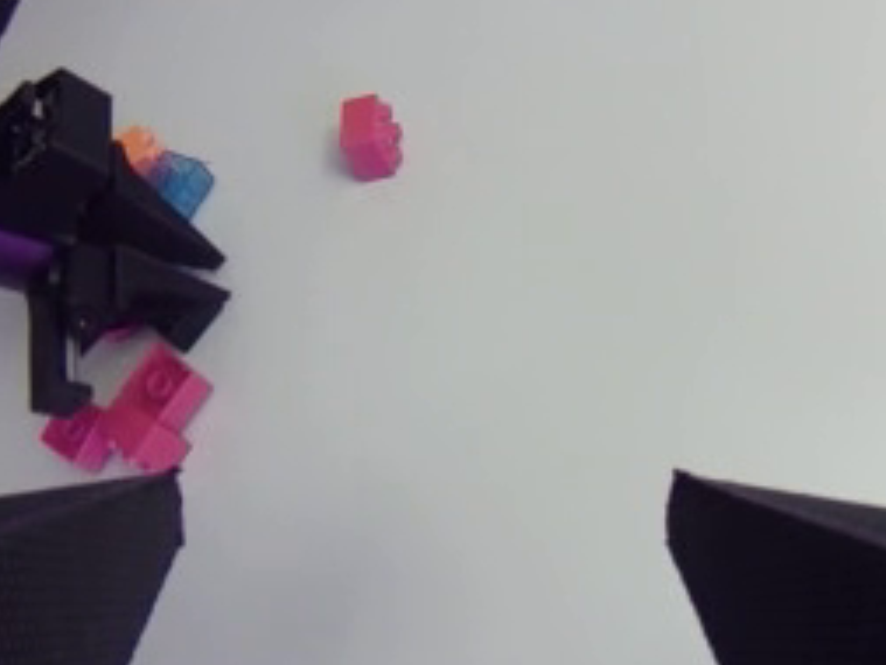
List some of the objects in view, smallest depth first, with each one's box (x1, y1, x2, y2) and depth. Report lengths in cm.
pink toy block: [95, 343, 214, 472]; 35.1 cm
pink toy block: [340, 94, 403, 182]; 38.2 cm
blue toy block: [151, 150, 214, 220]; 42.1 cm

